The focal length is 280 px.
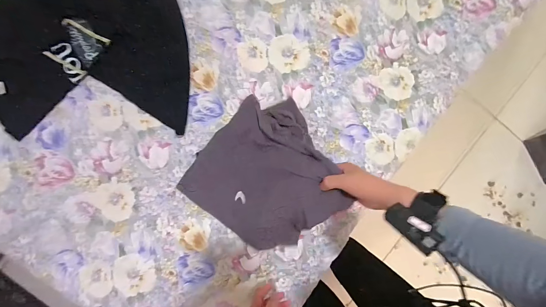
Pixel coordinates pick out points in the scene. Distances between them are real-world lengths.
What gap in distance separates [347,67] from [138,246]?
0.642 metres

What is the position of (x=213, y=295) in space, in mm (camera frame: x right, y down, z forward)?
(-136, 325, 634)

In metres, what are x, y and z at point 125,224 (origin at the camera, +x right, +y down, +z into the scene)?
(-0.336, 0.162, 0.629)

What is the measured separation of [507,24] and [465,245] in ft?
2.247

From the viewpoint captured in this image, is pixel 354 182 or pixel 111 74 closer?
pixel 354 182

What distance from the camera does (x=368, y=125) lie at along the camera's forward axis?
0.688 metres

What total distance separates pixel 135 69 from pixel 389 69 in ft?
2.008

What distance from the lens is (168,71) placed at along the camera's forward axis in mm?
653

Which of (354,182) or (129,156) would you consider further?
(129,156)

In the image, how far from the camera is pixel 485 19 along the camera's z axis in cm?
70.7

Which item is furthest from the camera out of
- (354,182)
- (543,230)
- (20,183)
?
(543,230)

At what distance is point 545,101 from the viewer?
1.425 meters

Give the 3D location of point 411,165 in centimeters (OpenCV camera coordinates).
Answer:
(65.0, 5.6, 129.9)

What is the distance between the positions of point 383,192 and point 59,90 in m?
0.703

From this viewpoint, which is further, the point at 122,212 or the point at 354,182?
the point at 122,212

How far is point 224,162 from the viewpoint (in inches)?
24.90

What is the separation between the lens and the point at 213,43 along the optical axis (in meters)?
0.656

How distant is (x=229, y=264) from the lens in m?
0.634

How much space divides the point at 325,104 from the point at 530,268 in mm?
469

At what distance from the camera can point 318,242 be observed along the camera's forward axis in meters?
0.674

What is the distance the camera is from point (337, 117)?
0.676 metres

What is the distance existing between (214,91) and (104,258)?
1.483 ft

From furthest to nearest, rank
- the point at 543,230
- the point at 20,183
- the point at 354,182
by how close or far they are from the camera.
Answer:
the point at 543,230 > the point at 20,183 > the point at 354,182
